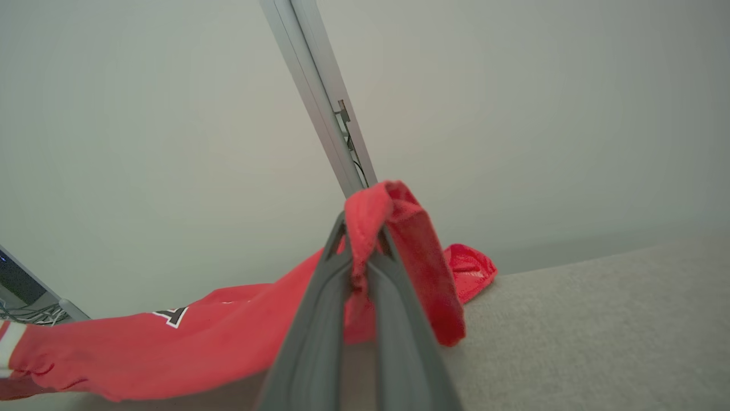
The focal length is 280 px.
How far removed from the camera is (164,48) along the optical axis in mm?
383

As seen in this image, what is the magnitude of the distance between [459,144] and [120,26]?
512 millimetres

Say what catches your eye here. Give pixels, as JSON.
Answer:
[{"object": "garment", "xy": [217, 337]}, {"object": "small black-and-white emblem", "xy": [170, 315]}]

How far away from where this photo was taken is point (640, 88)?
0.343 meters

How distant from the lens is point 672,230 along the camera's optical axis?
0.444m

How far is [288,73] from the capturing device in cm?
38.7

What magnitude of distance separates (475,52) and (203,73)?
0.376 meters

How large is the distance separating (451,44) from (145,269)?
2.562ft

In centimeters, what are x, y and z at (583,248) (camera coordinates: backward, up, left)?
(-48.6, -8.3, -39.5)

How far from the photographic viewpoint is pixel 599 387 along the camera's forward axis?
0.554ft

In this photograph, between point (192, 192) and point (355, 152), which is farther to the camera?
point (192, 192)

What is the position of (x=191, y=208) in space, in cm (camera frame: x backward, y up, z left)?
(-52.9, -1.2, 32.9)

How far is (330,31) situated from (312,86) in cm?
7.5

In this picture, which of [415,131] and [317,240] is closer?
[415,131]

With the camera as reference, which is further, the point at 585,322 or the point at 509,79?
the point at 509,79

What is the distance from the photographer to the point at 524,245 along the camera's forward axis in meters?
0.497

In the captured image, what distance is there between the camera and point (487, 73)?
358 mm

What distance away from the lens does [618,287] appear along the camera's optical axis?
0.221 meters
